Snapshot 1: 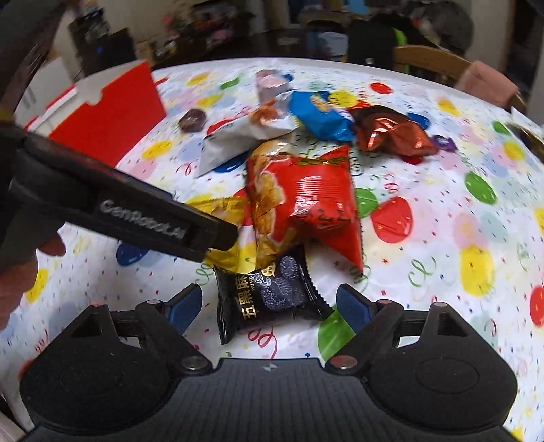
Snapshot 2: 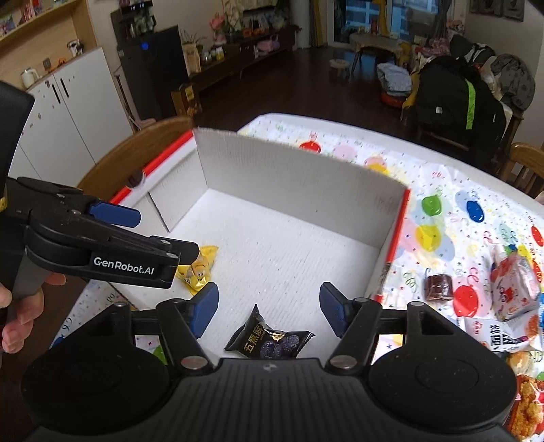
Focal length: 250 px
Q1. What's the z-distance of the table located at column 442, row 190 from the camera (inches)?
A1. 13.7 inches

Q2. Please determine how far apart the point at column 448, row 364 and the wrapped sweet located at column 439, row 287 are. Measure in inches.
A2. 9.5 inches

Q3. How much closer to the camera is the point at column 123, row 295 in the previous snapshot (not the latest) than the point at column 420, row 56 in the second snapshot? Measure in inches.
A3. 57.2 inches

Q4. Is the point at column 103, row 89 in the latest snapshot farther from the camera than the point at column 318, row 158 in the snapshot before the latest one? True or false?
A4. true

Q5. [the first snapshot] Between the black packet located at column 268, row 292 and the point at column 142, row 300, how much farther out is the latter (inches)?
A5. 1.3 inches

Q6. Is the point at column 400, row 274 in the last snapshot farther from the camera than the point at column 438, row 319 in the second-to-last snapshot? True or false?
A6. true

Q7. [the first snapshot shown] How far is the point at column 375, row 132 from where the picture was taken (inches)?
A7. 8.9 inches

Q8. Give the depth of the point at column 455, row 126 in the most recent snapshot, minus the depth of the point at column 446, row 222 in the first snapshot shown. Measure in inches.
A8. 43.0 inches

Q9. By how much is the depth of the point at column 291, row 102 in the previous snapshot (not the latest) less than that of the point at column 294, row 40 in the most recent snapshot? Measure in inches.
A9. 123.0 inches

